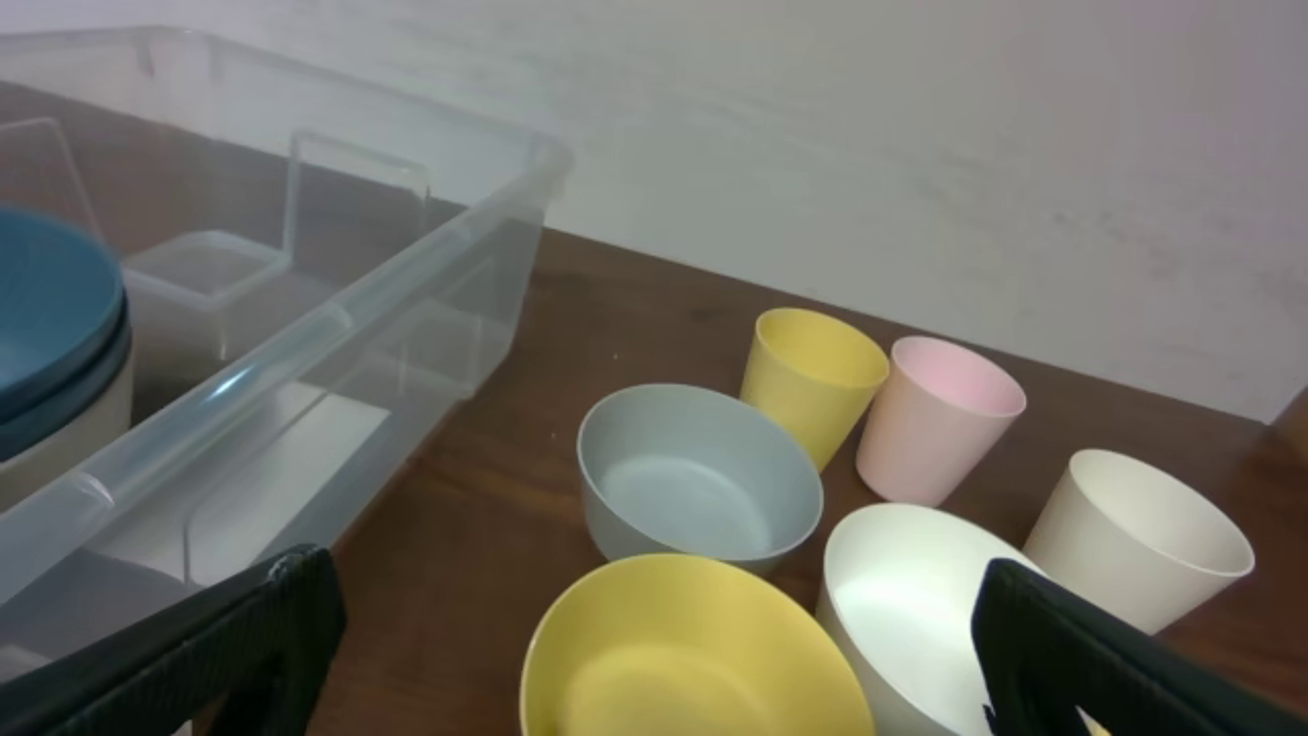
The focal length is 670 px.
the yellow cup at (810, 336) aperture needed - 71 mm
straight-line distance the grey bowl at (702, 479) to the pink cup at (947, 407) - 134 mm
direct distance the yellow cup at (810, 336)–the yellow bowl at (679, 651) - 199 mm
